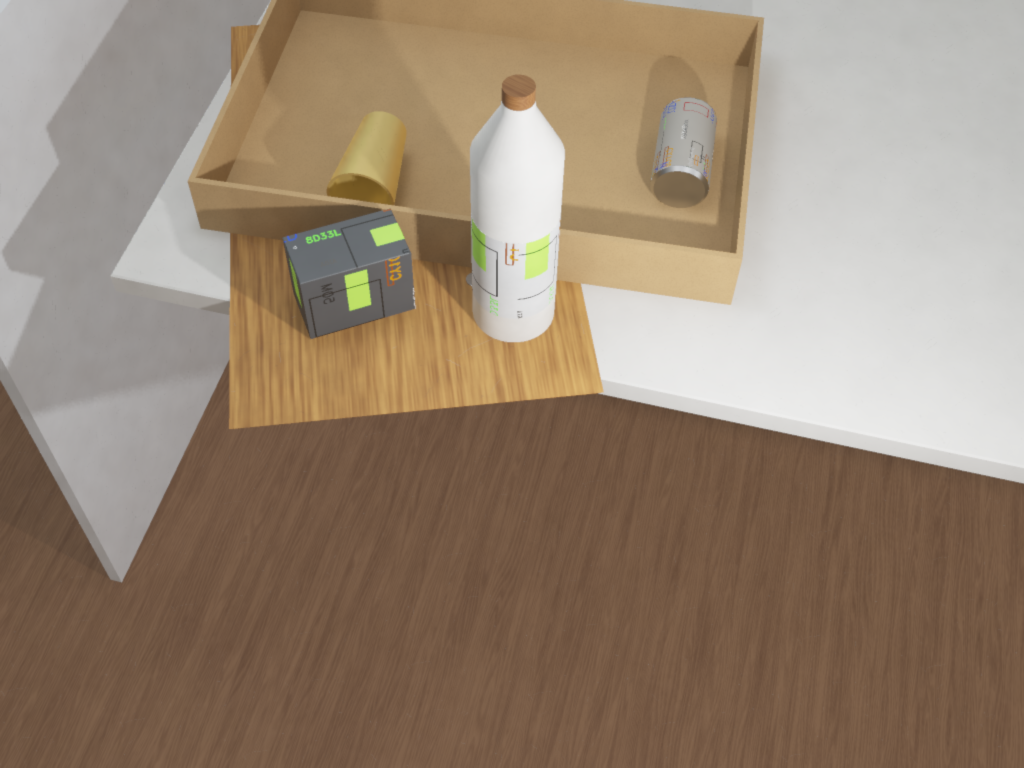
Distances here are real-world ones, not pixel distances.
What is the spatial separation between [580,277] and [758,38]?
0.399 meters

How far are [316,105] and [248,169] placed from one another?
0.131m

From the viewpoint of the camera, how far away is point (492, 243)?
1.190 m

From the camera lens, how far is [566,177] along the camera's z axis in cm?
144.7

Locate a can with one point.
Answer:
(684, 153)

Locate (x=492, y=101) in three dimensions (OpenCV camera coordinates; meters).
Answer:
(-0.024, -0.349, 1.521)

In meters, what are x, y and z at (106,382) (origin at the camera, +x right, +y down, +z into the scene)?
(-0.605, -0.002, 1.840)

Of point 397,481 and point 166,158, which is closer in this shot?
point 166,158

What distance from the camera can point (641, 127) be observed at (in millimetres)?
1498

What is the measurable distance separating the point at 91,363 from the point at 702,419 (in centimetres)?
107.0

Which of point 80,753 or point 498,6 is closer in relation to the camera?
point 498,6

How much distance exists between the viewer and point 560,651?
6.517 ft

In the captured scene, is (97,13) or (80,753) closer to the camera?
(97,13)

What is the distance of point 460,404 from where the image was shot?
1.259 metres

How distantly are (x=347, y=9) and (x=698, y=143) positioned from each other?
1.709 ft

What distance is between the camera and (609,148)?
147.6 cm

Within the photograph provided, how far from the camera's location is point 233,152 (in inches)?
56.88

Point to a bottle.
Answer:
(515, 216)

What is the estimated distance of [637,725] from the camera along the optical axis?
1.917 m
